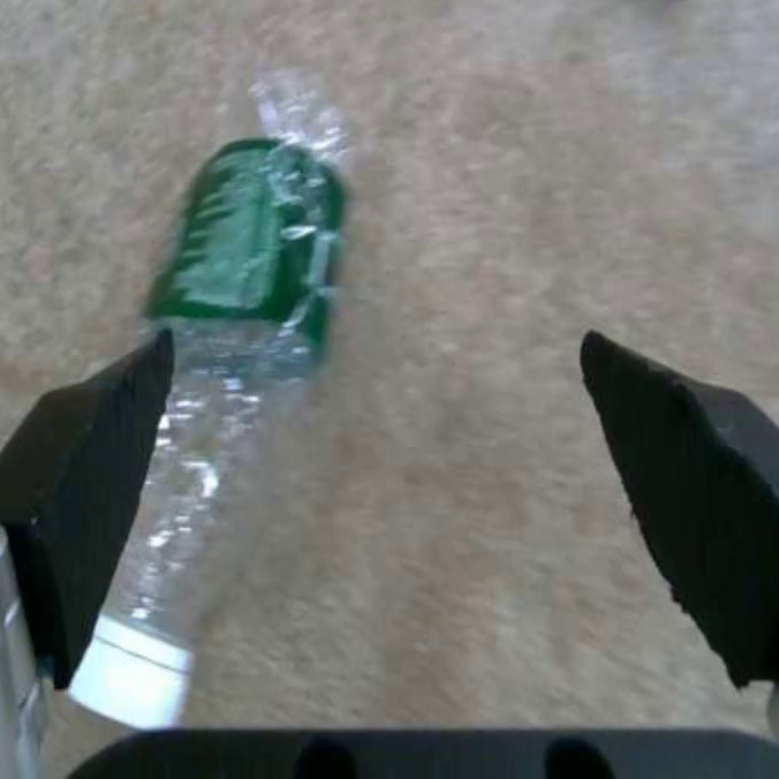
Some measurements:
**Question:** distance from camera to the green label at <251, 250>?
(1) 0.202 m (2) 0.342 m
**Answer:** 1

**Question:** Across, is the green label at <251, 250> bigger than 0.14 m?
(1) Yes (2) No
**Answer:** 2

